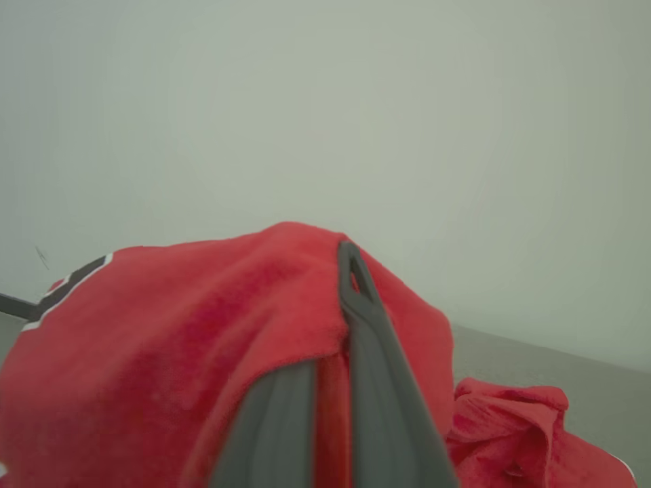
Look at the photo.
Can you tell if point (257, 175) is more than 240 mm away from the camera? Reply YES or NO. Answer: YES
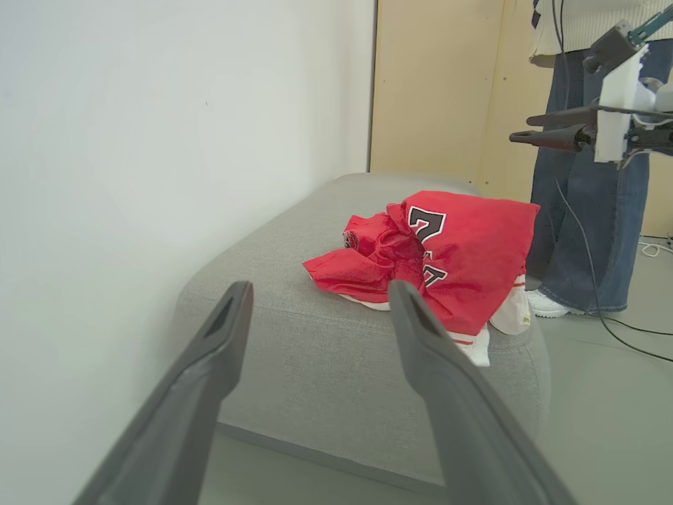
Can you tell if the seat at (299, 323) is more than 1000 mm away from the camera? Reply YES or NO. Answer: NO
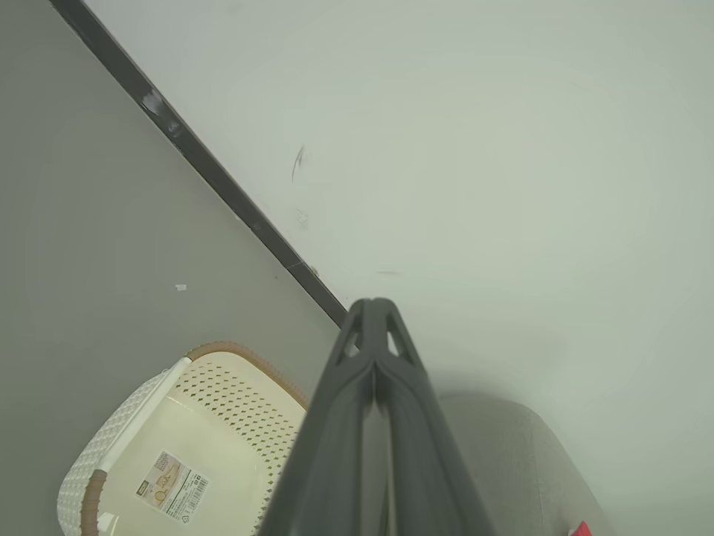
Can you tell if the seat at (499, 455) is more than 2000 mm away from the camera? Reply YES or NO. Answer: NO
